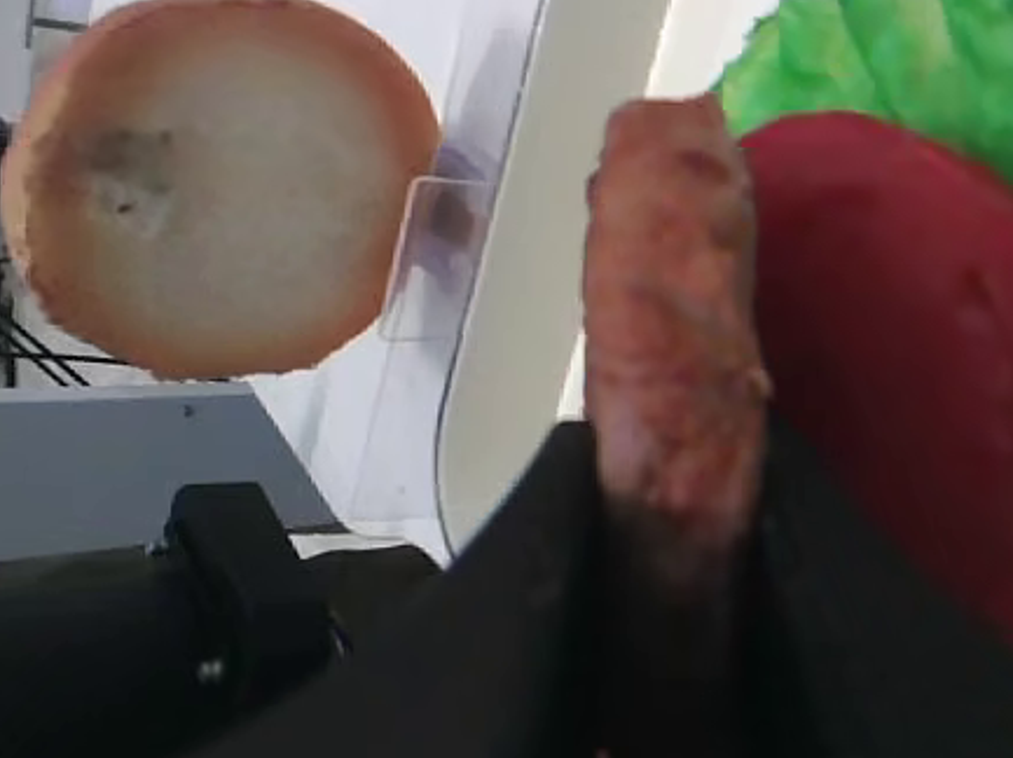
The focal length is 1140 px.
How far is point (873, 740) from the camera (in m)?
0.063
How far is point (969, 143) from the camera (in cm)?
14.4
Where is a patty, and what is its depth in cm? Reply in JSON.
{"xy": [674, 298], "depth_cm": 10.1}
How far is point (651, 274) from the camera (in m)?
0.103
